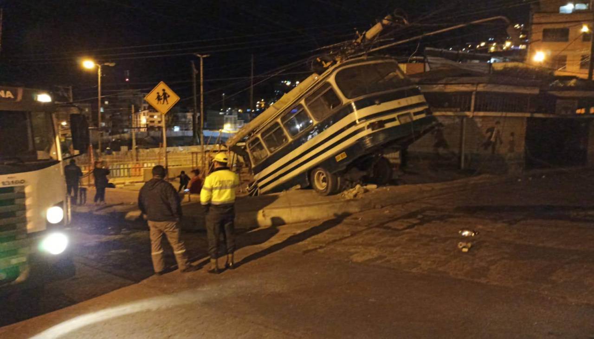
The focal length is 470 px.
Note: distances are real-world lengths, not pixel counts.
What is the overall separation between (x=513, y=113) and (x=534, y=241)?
1071cm

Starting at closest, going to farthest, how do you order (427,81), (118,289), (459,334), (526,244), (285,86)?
1. (459,334)
2. (118,289)
3. (526,244)
4. (427,81)
5. (285,86)

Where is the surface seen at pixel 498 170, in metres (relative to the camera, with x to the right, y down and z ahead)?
(7.43, 0.03, 17.44)

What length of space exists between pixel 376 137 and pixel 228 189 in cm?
511

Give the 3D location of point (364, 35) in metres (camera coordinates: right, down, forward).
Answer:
(1.78, -3.57, 12.55)

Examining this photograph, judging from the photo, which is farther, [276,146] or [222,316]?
[276,146]

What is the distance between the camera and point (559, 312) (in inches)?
200

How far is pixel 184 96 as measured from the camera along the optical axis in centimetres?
5422

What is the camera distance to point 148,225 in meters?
7.02

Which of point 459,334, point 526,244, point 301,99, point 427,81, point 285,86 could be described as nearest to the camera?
point 459,334

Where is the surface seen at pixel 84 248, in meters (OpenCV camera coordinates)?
(-4.19, 1.56, 9.32)

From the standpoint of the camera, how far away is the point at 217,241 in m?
7.10

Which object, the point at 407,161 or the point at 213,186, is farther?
the point at 407,161

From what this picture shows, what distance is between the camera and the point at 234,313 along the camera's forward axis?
5.51 meters

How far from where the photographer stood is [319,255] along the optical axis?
7910 mm

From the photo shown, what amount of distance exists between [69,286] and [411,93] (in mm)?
8845

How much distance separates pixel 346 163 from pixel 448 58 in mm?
16944

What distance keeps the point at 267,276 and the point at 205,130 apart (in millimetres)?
53214

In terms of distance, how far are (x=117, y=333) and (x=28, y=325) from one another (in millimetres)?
1193

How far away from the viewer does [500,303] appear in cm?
541

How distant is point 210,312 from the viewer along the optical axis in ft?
18.3

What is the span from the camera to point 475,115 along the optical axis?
17125mm
